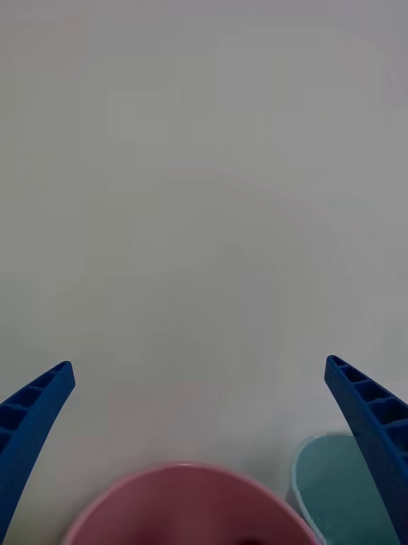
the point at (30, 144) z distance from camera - 0.249 metres.
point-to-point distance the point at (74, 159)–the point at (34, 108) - 0.045 metres.
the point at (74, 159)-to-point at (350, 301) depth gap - 0.092 metres.
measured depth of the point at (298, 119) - 0.313 metres.
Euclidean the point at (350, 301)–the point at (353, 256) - 0.047 metres.
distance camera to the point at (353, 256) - 0.346 metres.
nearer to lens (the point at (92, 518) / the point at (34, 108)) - The point at (92, 518).
